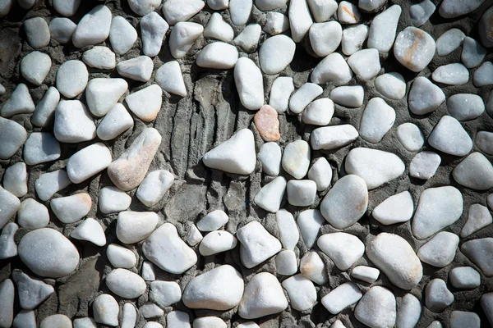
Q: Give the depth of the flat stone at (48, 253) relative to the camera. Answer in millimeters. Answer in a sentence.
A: The camera is 399 mm from the flat stone at (48, 253).
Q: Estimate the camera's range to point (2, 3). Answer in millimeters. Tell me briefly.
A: 414 mm from the camera.
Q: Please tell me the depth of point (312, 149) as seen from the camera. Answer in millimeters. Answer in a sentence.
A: The depth is 419 mm.
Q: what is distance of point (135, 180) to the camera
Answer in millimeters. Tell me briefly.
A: Around 408 mm.
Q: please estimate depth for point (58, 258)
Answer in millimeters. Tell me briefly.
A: Close to 399 mm.
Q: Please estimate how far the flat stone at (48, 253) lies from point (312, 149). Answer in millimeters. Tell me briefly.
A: Best guess: 168 mm.
